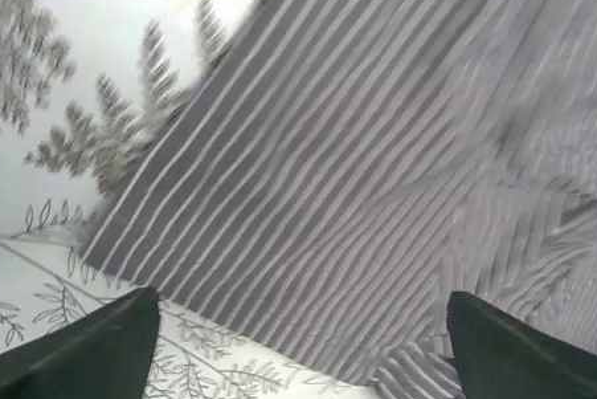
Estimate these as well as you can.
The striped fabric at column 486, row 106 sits 12.0 centimeters from the gripper's fingertips.
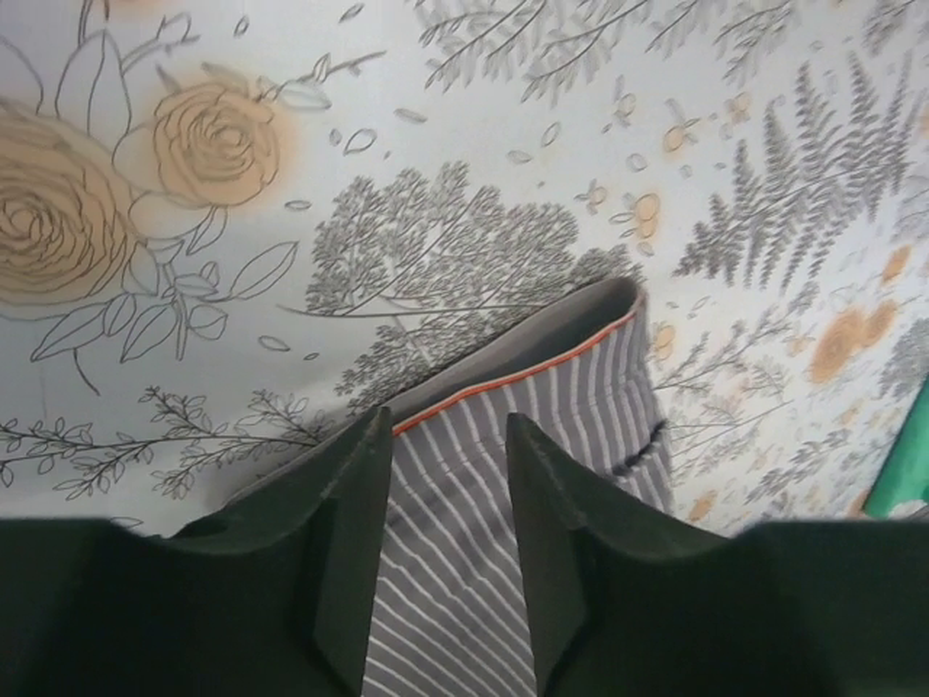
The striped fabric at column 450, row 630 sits 13.0 centimeters from the gripper's fingertips.
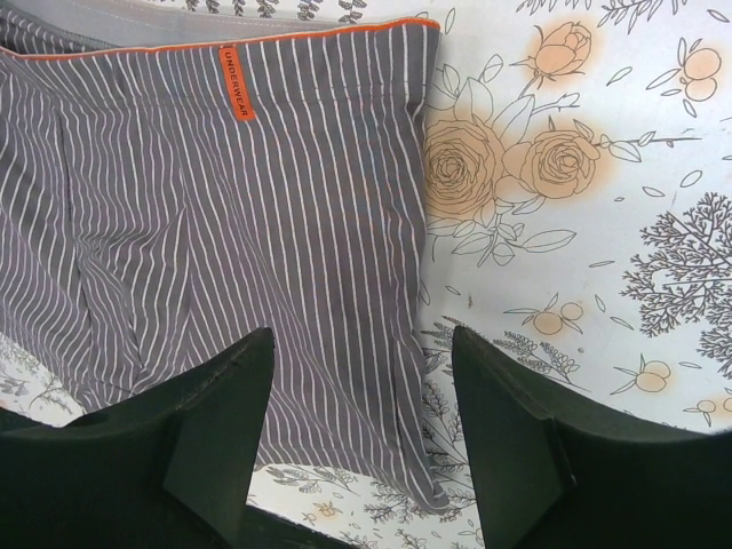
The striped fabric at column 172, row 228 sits 15.3 centimeters from the gripper's fingertips.
